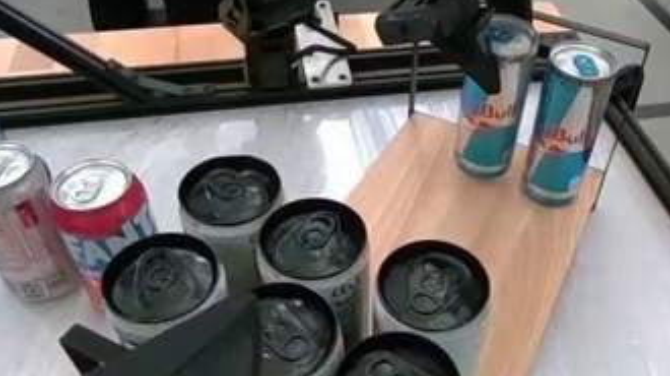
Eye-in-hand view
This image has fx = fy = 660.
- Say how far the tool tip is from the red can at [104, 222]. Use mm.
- approx. 404 mm
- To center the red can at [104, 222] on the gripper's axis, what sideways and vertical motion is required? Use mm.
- left: 222 mm, down: 104 mm
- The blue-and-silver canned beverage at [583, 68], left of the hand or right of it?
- right
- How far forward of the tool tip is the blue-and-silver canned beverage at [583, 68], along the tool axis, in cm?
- approx. 41.6 cm
